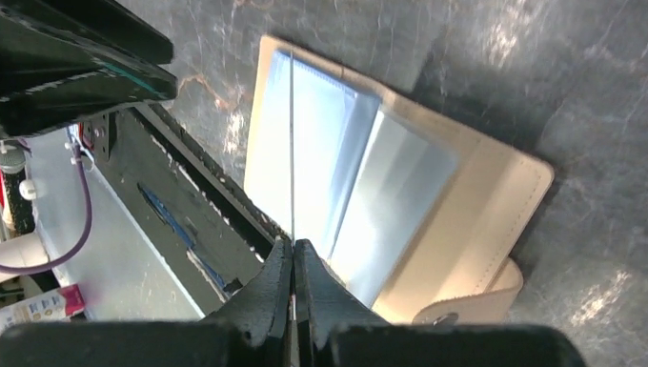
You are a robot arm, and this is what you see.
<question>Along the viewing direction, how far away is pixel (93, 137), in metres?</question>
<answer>It's about 0.438 m away.</answer>
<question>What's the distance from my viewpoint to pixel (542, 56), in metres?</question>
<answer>Close to 0.144 m.</answer>
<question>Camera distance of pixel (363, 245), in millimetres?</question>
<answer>It's 218 mm away.</answer>
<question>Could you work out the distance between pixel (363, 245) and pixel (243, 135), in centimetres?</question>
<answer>Roughly 11.0 cm in a straight line.</answer>
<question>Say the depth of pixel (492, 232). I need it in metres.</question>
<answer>0.169 m or so.</answer>
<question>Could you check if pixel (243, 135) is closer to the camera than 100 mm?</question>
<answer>nope</answer>
